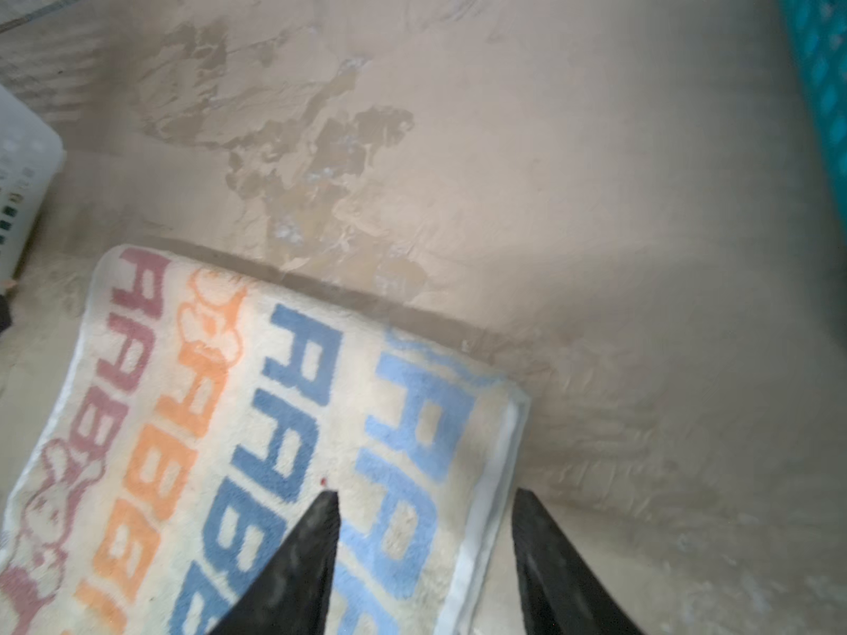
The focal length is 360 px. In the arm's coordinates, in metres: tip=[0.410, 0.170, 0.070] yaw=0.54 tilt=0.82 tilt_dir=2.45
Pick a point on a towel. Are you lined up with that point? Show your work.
Towel: pixel (239, 398)
Going straight down, the gripper lands at: (459, 492)
Error right in the image ≈ -0.114 m
Error up in the image ≈ 0.035 m
Image right, in the arm's axes = (cos(yaw), sin(yaw)) = (cos(0.54), sin(0.54)) = (0.858, 0.514)
Image up, in the arm's axes = (-sin(yaw), cos(yaw)) = (-0.514, 0.858)
Move = error right × image right + error up × image up = -0.114 × (0.858, 0.514) + 0.035 × (-0.514, 0.858) = (-0.116, -0.029) m
Goal = tip + move = (0.410, 0.170) + (-0.116, -0.029) = (0.294, 0.141) m
Length of the move = √((-0.116)² + (-0.029)²) = 0.120 m
Lined up (within 0.02 m)? 0.120 ≥ 0.02, so no
